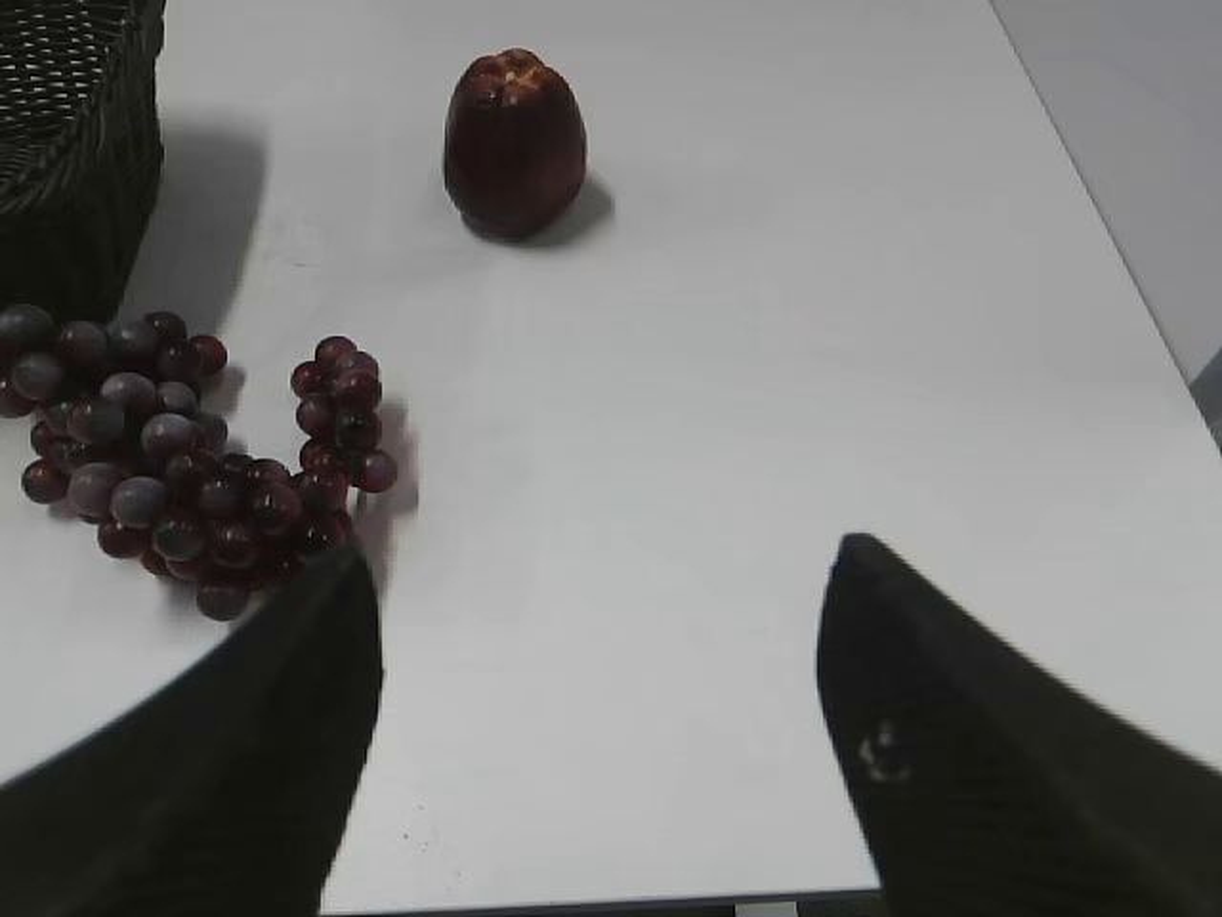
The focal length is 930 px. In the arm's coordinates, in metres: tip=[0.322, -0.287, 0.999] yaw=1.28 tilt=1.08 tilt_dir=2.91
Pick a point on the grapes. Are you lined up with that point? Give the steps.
Grapes: at (182, 470)
Where the gripper would land if lowered straight down: below the image
Offset right in the image ≈ -0.158 m
Offset up in the image ≈ 0.133 m
Image right, in the arm's axes = (cos(yaw), sin(yaw)) = (cos(1.28), sin(1.28)) = (0.287, 0.958)
Image up, in the arm's axes = (-sin(yaw), cos(yaw)) = (-0.958, 0.287)
Move = offset right × image right + offset up × image up = -0.158 × (0.287, 0.958) + 0.133 × (-0.958, 0.287) = (-0.173, -0.113) m
New position = tip + move = (0.322, -0.287) + (-0.173, -0.113) = (0.149, -0.400) m
Distance to move = √((-0.173)² + (-0.113)²) = 0.207 m
Lined up (within 0.02 m)? 0.207 ≥ 0.02, so no
